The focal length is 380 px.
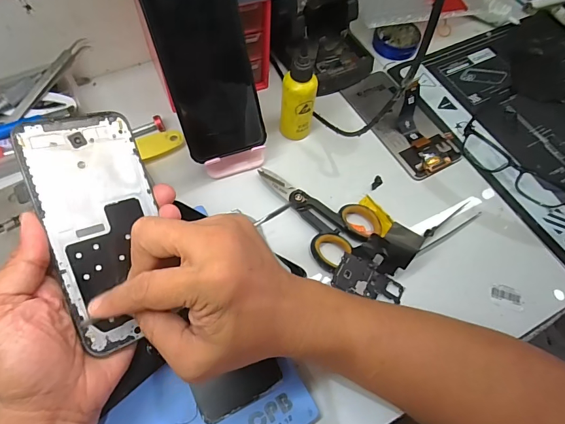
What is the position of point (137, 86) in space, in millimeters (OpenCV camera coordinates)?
(-181, -156, 473)

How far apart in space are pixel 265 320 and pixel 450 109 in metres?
0.388

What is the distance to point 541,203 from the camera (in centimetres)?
41.4

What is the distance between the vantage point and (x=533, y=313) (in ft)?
1.178

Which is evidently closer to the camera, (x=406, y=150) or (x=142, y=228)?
(x=142, y=228)

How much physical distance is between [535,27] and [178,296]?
2.062 ft

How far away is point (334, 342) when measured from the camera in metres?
0.251

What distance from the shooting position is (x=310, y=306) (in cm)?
25.5

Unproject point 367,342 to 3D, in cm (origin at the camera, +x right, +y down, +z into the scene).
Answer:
(5.7, 8.7, 25.2)

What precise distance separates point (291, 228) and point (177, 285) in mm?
186

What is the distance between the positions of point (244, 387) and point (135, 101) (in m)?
0.353

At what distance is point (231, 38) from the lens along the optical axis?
33.0 cm

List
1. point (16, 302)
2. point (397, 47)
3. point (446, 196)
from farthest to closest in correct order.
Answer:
point (397, 47), point (446, 196), point (16, 302)

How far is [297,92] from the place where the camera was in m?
0.383

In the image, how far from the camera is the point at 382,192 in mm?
412

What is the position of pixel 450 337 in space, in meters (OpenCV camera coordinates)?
(0.122, 0.091, 0.276)

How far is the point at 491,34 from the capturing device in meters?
0.542

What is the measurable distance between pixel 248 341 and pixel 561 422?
0.218m

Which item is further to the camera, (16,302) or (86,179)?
(86,179)

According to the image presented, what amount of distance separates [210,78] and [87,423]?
0.924ft

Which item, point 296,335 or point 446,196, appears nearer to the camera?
point 296,335

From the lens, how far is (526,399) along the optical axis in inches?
10.22

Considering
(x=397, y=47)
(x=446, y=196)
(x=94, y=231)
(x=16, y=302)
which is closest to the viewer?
(x=16, y=302)
